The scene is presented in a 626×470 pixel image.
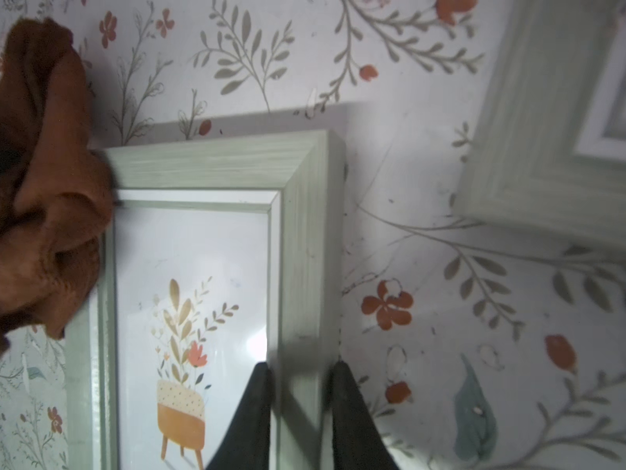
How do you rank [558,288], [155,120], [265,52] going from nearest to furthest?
[558,288]
[265,52]
[155,120]

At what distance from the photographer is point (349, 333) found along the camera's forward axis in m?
0.10

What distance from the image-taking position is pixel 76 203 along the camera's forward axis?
10.9 cm

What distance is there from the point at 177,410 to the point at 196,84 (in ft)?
0.50

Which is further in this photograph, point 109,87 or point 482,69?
point 109,87

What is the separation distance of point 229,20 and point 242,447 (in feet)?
0.47

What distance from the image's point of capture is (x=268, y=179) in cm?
9.4

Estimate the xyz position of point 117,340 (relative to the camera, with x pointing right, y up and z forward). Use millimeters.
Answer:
(-111, -56, 145)

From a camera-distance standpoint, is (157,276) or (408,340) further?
(157,276)

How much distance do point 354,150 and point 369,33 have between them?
0.124 feet

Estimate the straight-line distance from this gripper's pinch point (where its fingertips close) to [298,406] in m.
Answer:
0.008

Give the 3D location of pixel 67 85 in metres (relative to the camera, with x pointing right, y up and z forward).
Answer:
(-0.114, 0.064, 0.115)

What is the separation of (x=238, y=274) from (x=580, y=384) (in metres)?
0.12

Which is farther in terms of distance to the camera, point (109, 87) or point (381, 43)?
point (109, 87)

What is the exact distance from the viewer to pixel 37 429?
19.8cm

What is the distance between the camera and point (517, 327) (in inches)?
3.27

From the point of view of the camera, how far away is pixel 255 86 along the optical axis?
0.11m

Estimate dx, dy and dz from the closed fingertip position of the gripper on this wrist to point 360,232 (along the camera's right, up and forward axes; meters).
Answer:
(0.021, 0.050, 0.002)

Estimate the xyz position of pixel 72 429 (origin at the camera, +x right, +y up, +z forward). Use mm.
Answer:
(-148, -112, 157)

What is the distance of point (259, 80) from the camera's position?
10.9 cm

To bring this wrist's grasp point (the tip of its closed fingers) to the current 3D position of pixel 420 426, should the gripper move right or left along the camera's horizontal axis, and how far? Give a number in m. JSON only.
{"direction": "right", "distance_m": 0.041}

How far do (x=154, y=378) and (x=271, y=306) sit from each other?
0.306 ft

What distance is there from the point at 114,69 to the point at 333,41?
12.8 cm

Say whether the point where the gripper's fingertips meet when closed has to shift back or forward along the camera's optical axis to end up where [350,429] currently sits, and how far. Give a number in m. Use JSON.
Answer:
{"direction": "back", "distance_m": 0.029}

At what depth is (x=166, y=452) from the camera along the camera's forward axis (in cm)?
13.8

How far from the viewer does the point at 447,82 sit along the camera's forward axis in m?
0.09

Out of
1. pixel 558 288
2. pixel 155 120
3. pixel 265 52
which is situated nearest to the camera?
pixel 558 288
